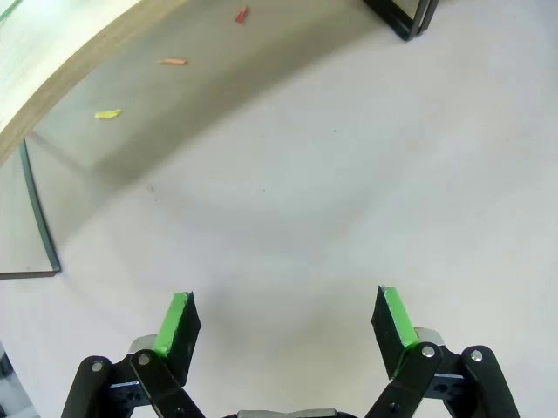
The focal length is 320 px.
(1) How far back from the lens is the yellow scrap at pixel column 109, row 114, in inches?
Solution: Roughly 10.5 in from the viewpoint.
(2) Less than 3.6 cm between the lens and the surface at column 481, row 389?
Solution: No
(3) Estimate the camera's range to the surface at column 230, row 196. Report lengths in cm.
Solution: Its depth is about 24.3 cm.
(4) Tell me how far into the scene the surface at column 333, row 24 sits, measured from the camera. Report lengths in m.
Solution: 0.245 m, roughly.
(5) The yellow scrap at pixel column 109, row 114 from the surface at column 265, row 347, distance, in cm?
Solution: About 25.4 cm.
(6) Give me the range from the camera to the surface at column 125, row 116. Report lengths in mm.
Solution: Roughly 263 mm.
